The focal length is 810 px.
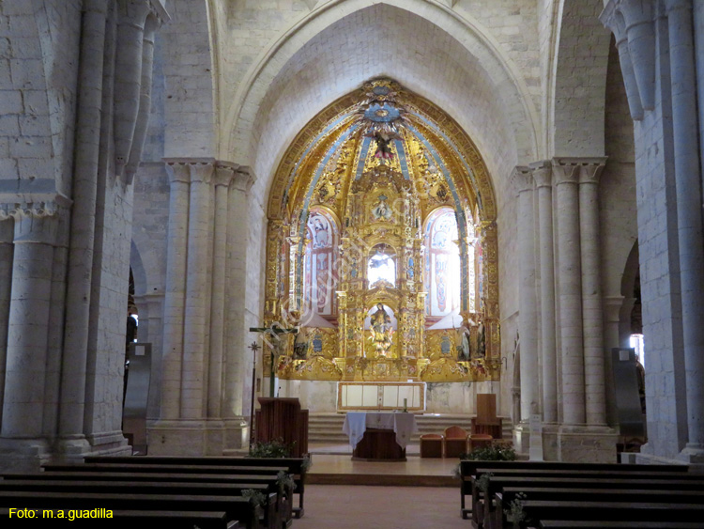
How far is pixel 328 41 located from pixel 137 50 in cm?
934

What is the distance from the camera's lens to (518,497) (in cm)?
588

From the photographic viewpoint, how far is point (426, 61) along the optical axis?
19719 millimetres

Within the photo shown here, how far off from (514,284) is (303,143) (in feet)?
24.1

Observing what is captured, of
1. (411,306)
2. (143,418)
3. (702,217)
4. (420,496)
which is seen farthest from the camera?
(411,306)

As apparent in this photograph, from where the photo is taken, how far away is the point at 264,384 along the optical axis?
71.3 feet

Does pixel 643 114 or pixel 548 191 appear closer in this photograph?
pixel 643 114

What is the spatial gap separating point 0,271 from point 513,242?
12.8 metres

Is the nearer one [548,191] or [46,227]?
[46,227]

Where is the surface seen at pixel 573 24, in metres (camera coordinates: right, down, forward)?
(4.03, -4.34, 14.60)

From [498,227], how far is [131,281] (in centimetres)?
1074

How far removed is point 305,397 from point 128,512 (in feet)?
63.8

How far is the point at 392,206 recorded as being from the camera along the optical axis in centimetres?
2566

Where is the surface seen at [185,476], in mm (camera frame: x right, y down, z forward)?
(-1414, 1800, 6832)

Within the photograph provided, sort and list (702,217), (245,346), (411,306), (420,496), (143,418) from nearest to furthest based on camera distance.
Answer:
(702,217), (420,496), (143,418), (245,346), (411,306)

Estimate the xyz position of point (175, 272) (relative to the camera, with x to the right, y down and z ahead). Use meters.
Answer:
(-3.39, 0.14, 15.42)

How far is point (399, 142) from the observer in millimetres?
25250

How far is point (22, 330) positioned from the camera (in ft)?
27.5

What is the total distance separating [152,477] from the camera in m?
6.77

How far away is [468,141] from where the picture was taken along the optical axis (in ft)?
72.9

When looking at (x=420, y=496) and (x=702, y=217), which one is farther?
(x=420, y=496)

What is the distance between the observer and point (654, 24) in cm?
916

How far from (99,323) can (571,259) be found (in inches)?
360
